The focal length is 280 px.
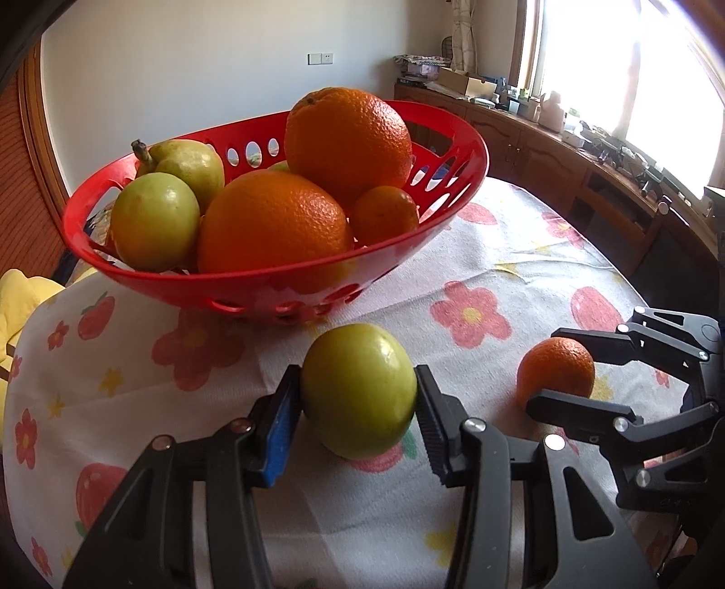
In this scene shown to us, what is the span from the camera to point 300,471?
109mm

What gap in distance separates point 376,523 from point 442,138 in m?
1.895

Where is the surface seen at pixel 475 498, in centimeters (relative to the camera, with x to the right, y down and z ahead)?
(2.7, 4.6, 4.9)

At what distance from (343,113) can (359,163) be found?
0.030 m

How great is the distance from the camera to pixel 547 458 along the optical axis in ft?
0.185

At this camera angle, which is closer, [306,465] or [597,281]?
[306,465]

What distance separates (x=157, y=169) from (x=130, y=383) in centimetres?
13.2

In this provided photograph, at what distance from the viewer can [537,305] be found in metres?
0.184

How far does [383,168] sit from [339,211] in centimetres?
4.0

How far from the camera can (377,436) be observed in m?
0.091

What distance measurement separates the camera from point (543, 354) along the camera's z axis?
4.49 inches

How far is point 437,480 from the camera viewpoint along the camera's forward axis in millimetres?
108

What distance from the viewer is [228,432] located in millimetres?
71

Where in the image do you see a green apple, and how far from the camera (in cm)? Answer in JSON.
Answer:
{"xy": [357, 389], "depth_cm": 9.1}

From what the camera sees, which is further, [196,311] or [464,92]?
[464,92]

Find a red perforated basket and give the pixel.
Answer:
(443,203)

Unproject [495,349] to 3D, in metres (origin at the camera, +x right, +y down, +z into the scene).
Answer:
(0.084, 0.031, 0.158)

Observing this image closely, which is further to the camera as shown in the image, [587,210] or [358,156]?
[587,210]

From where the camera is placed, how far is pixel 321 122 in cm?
12.5
